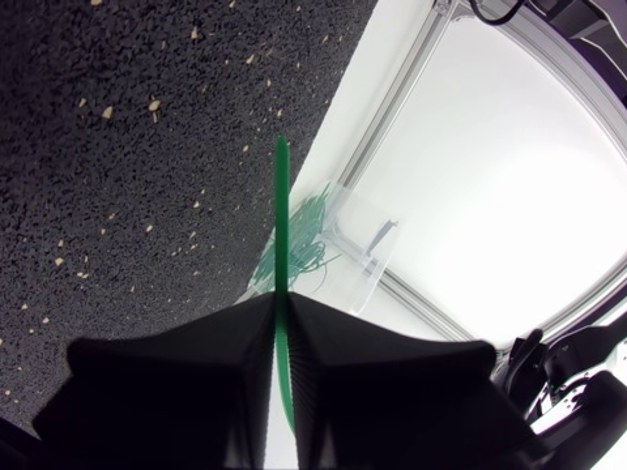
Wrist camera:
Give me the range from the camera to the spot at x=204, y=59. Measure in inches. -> 4.0 inches
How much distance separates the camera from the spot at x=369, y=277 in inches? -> 17.0 inches
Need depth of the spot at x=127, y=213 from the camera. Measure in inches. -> 4.9 inches
